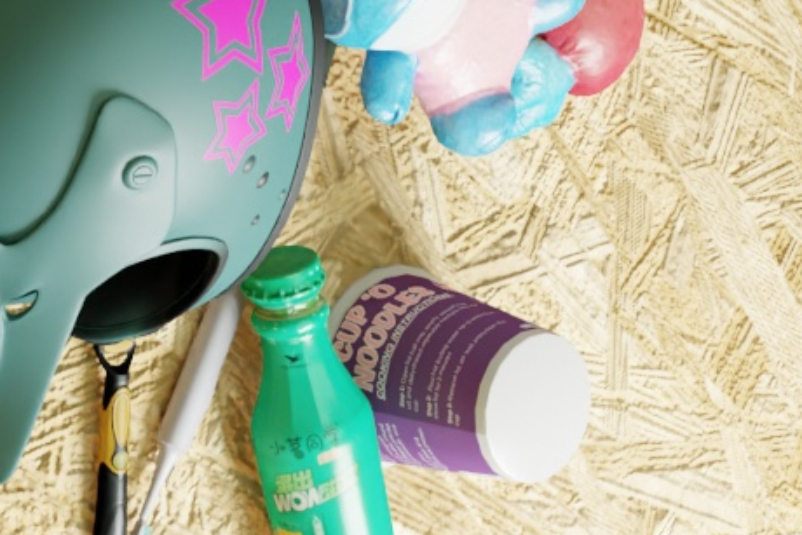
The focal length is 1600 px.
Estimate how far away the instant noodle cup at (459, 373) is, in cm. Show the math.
Edge pixels: (328, 320), (582, 440)
Physical size ≈ 16.0 cm
Apparent size = sqrt((582 - 328)^2 + (440 - 320)^2) = 281 px
Depth = focal length * physical size / apparent size = 1600 * 16.0 / 281 = 91.1 cm
